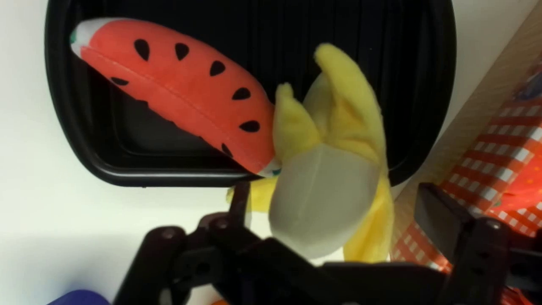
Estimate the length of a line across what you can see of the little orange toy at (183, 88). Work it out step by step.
Physical span ≈ 5.2 cm
Edge pixels: (165, 118), (210, 46)
Span in pixels = √((210 − 165)² + (118 − 46)²) = 85 px
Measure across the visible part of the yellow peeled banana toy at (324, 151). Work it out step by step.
Physical span ≈ 10.4 cm
Edge pixels: (318, 256), (332, 45)
Span in pixels = √((332 − 318)² + (256 − 45)²) = 211 px
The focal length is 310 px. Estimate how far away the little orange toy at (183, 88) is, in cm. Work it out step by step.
Distance = focal length × physical span / span in pixels = 310 × 5.2 / 85 = 19.0 cm
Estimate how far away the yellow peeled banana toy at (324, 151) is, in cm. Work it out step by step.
Distance = focal length × physical span / span in pixels = 310 × 10.4 / 211 = 15.3 cm
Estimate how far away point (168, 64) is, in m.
0.175
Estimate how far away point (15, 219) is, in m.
0.245
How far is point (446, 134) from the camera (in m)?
0.219
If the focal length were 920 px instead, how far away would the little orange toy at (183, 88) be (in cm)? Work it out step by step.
Distance = focal length × physical span / span in pixels = 920 × 5.2 / 85 = 56.3 cm
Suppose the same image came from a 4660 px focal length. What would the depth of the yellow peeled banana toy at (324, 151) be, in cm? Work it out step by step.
Distance = focal length × physical span / span in pixels = 4660 × 10.4 / 211 = 229.7 cm
